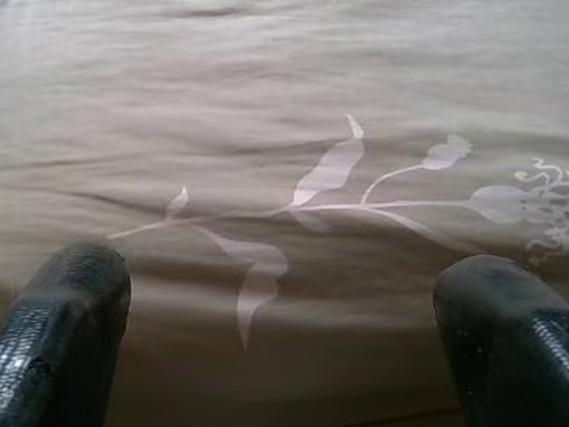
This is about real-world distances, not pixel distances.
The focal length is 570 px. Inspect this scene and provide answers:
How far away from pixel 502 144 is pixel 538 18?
117 millimetres

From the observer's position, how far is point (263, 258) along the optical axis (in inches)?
11.41

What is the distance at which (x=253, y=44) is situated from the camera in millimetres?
367

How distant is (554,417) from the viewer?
0.214 feet

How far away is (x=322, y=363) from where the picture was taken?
303 millimetres

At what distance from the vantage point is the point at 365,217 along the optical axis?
11.62 inches

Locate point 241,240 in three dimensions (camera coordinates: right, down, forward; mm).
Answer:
(-23, 14, 292)

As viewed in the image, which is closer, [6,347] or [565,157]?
[6,347]

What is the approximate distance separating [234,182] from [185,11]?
0.492ft

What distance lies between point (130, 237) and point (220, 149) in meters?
0.071

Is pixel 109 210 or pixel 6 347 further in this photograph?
pixel 109 210

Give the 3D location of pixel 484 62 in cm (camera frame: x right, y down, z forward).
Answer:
(12.1, -9.1, 35.7)

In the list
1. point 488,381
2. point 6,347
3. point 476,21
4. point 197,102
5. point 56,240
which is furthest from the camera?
point 476,21

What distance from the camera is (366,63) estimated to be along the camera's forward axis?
1.167 ft

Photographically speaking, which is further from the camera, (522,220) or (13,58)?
(13,58)

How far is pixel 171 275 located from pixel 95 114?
11.6 cm

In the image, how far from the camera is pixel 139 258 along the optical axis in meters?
0.287

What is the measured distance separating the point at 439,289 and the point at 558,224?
22.4 centimetres

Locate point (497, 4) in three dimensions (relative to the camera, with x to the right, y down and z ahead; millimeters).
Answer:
(140, -137, 390)

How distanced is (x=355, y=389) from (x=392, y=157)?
13.3 cm

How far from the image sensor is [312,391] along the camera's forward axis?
0.319 meters

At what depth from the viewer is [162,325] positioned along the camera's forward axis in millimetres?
285

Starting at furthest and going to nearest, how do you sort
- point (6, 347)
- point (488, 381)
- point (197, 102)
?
point (197, 102), point (488, 381), point (6, 347)
